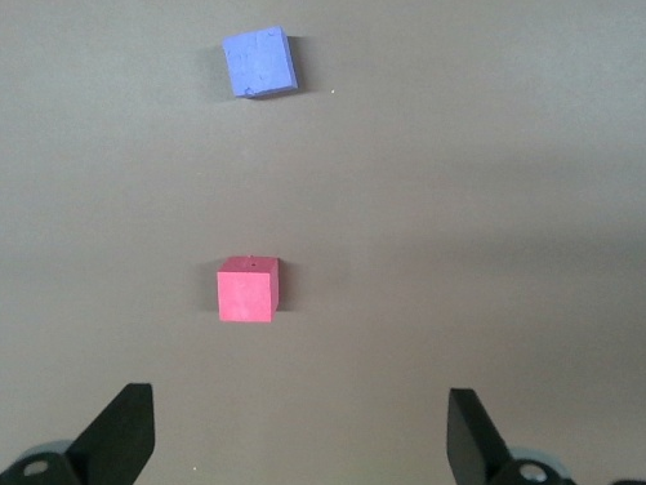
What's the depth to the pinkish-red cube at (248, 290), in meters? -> 0.563 meters
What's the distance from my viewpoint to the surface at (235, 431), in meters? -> 0.675 meters
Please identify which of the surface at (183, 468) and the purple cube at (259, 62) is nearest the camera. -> the purple cube at (259, 62)
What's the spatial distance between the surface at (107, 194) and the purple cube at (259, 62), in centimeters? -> 25.2 centimeters
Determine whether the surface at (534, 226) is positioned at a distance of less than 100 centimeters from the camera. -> yes
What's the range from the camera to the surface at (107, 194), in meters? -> 0.603 meters
